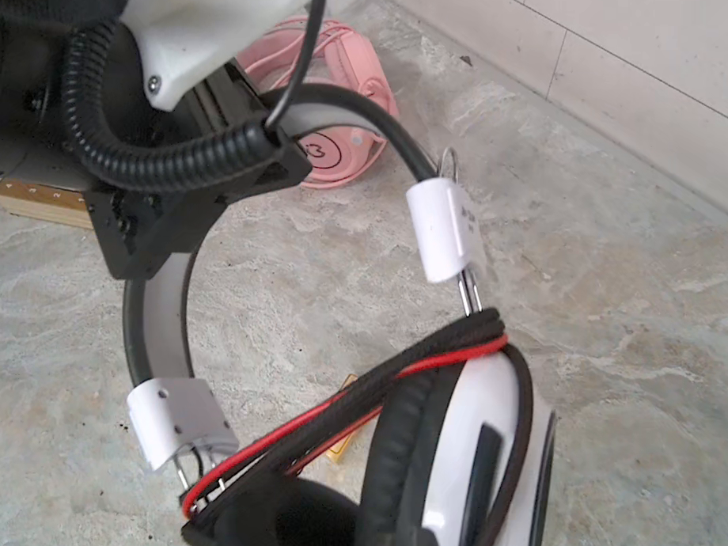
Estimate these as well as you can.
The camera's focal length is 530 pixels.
Prompt: Of pixel 676,518 and pixel 620,21, which has the smaller depth?
Response: Pixel 676,518.

Prompt: Of pixel 625,508 and pixel 627,191, which has the smaller depth?
Response: Pixel 625,508.

Prompt: What is the Euclidean distance between pixel 324,354 and pixel 625,508, in meters?
Response: 0.258 m.

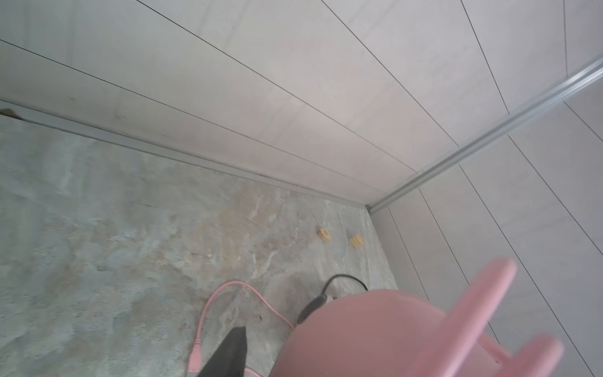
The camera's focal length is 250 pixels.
Prompt: Of pixel 566,313 and pixel 52,177, which has the smaller depth?
Response: Pixel 52,177.

Prompt: Of pixel 306,228 and pixel 22,203, which has the smaller depth?
Response: Pixel 22,203.

Prompt: What is the Euclidean distance between pixel 564,17 and pixel 500,3, in meters?
Response: 0.160 m.

